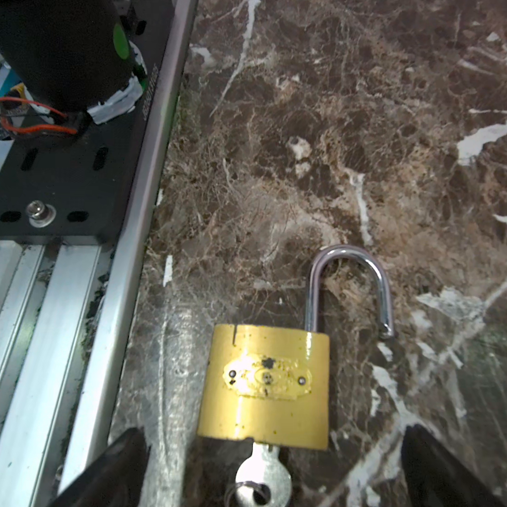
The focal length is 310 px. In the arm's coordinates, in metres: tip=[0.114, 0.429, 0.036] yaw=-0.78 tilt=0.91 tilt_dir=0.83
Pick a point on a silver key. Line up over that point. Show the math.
Silver key: at (263, 482)
Spot straight below the gripper: (270, 441)
Offset right in the image ≈ -0.003 m
Offset up in the image ≈ -0.013 m
Image right, in the arm's axes = (cos(yaw), sin(yaw)) = (cos(-0.78), sin(-0.78)) = (0.711, -0.703)
Image up, in the arm's axes = (-sin(yaw), cos(yaw)) = (0.703, 0.711)
Move = offset right × image right + offset up × image up = -0.003 × (0.711, -0.703) + (-0.013) × (0.703, 0.711) = (-0.011, -0.007) m
Goal = tip + move = (0.114, 0.429) + (-0.011, -0.007) = (0.103, 0.422) m
Length of the move = √((-0.011)² + (-0.007)²) = 0.013 m
Lined up before moving (within 0.02 m)? 0.013 < 0.02, so yes
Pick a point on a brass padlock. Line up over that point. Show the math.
Brass padlock: at (263, 382)
Spot straight below the gripper: (270, 441)
Offset right in the image ≈ -0.002 m
Offset up in the image ≈ 0.018 m
Image right, in the arm's axes = (cos(yaw), sin(yaw)) = (cos(-0.78), sin(-0.78)) = (0.711, -0.703)
Image up, in the arm's axes = (-sin(yaw), cos(yaw)) = (0.703, 0.711)
Move = offset right × image right + offset up × image up = -0.002 × (0.711, -0.703) + 0.018 × (0.703, 0.711) = (0.011, 0.014) m
Goal = tip + move = (0.114, 0.429) + (0.011, 0.014) = (0.125, 0.443) m
Length of the move = √(0.011² + 0.014²) = 0.018 m
Lined up before moving (within 0.02 m)? 0.018 < 0.02, so yes
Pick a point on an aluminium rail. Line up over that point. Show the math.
Aluminium rail: at (101, 325)
Spot straight below the gripper: (270, 441)
Offset right in the image ≈ -0.078 m
Offset up in the image ≈ 0.044 m
Image right, in the arm's axes = (cos(yaw), sin(yaw)) = (cos(-0.78), sin(-0.78)) = (0.711, -0.703)
Image up, in the arm's axes = (-sin(yaw), cos(yaw)) = (0.703, 0.711)
Move = offset right × image right + offset up × image up = -0.078 × (0.711, -0.703) + 0.044 × (0.703, 0.711) = (-0.025, 0.086) m
Goal = tip + move = (0.114, 0.429) + (-0.025, 0.086) = (0.089, 0.515) m
Length of the move = √((-0.025)² + 0.086²) = 0.090 m
Lined up before moving (within 0.02 m)? 0.090 ≥ 0.02, so no
